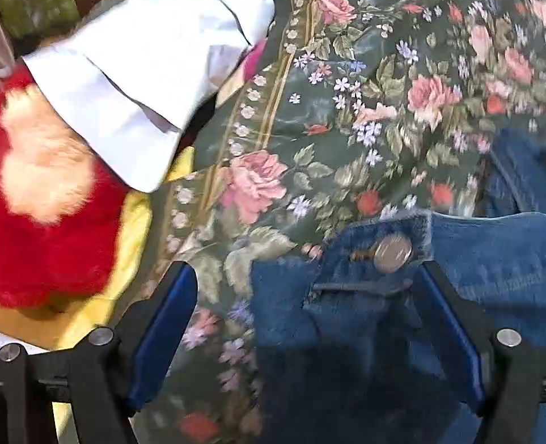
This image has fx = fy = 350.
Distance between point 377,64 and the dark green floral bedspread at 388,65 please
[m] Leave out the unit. 0.012
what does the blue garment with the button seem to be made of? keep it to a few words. denim, it looks like
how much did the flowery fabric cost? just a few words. can't tell from the photo
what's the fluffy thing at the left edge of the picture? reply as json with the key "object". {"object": "red plush item, maybe a stuffed toy"}
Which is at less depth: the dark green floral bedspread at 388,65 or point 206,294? point 206,294
